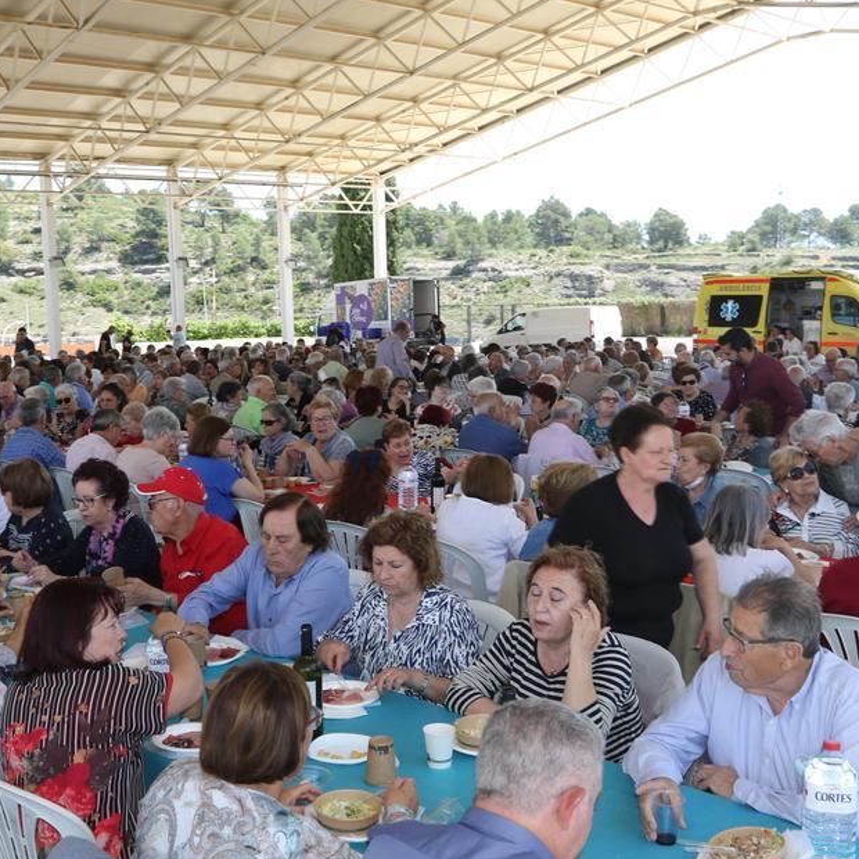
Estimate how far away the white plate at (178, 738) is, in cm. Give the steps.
Edges: (149, 744), (200, 744)
Actual span ≈ 12.5 cm
Span in the image = 200 − 149 = 51 px
Focal length ≈ 1100 px
Depth = focal length × actual span / span in the image = 1100 × 12.5 / 51 = 269.6 cm
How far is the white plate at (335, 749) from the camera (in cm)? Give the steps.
Edges: (309, 746), (367, 752)
Actual span ≈ 13.9 cm
Span in the image = √((367 − 309)² + (752 − 746)²) = 58 px
Depth = focal length × actual span / span in the image = 1100 × 13.9 / 58 = 263.6 cm
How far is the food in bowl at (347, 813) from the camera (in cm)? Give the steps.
Edges: (311, 811), (381, 811)
Actual span ≈ 14.3 cm
Span in the image = 381 − 311 = 70 px
Depth = focal length × actual span / span in the image = 1100 × 14.3 / 70 = 224.7 cm
